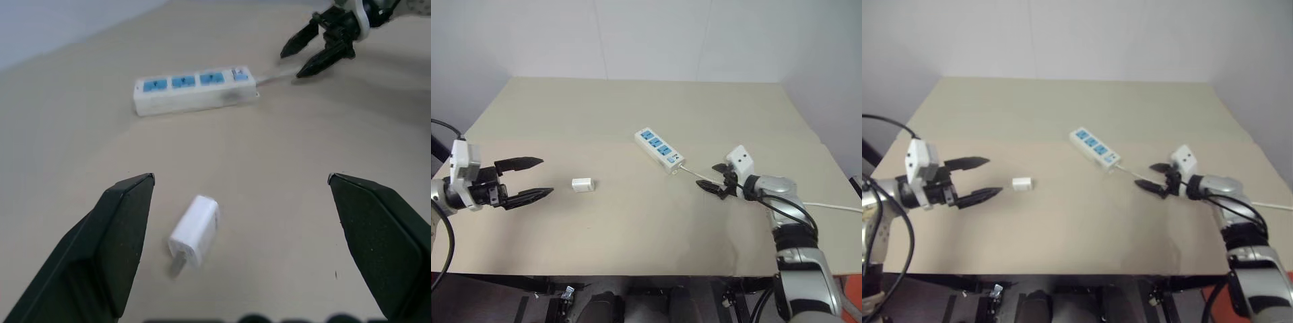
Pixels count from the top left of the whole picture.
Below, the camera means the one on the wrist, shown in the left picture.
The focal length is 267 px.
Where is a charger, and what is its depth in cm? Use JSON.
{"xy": [194, 231], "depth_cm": 19.5}
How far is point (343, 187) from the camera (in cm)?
9.3
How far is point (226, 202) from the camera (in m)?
0.26
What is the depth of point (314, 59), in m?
0.38
